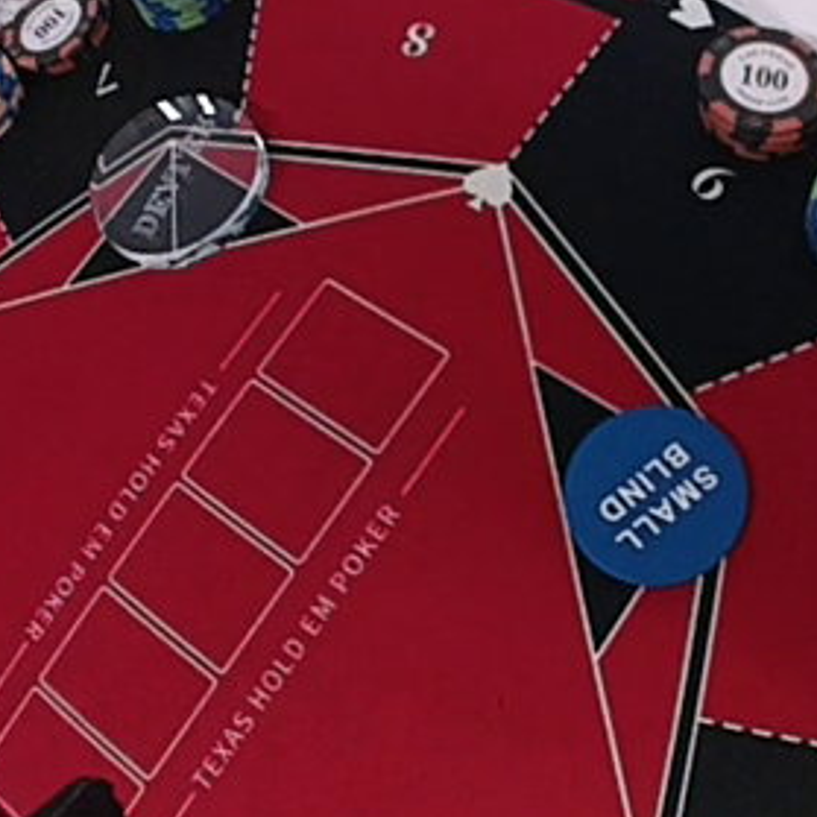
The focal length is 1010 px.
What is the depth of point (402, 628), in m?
0.256
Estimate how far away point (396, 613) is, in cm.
25.7
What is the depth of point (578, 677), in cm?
24.7
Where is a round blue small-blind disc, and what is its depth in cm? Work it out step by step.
Pixel: (657, 478)
Edge pixels: (566, 497), (748, 497)
Span in pixels = 748 - 566 = 182 px
Actual span ≈ 4.8 cm
Depth = focal length · actual span / span in pixels = 1010 · 4.8 / 182 = 26.6 cm
